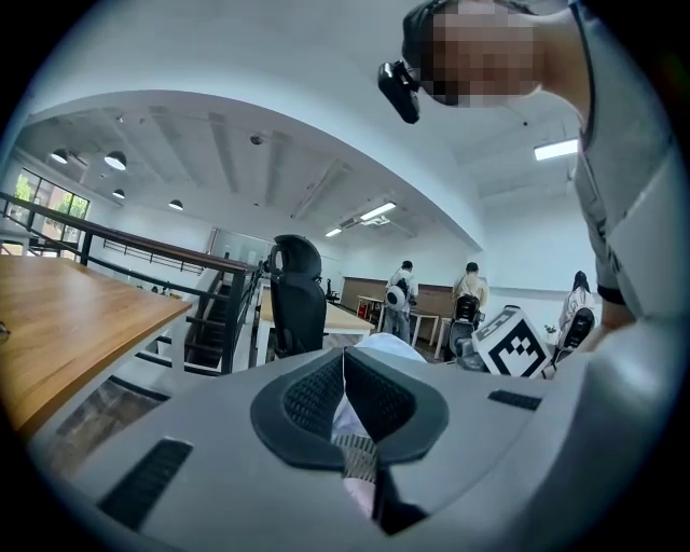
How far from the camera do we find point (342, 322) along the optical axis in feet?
3.64

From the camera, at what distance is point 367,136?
47.85 inches

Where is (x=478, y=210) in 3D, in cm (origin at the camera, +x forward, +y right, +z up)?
(234.9, 247.9, 112.9)

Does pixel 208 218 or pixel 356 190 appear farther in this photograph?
pixel 208 218

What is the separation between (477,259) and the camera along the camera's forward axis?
2.61 m

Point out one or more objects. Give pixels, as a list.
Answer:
- cloth (357,456)

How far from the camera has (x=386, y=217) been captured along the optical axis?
12.819 feet

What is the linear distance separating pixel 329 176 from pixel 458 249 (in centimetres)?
331.6

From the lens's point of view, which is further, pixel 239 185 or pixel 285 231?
pixel 285 231

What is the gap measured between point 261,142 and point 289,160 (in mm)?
1403

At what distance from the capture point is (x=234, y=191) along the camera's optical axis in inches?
192.89

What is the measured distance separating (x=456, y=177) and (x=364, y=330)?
263.3 cm

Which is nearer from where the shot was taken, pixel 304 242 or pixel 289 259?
pixel 304 242

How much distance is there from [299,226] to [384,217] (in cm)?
374.4

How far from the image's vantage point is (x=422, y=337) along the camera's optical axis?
10.931 ft

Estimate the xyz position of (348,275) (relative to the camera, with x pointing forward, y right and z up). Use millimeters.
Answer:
(5958, 216, -119)

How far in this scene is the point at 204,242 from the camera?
4737 millimetres

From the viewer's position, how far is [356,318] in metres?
1.33
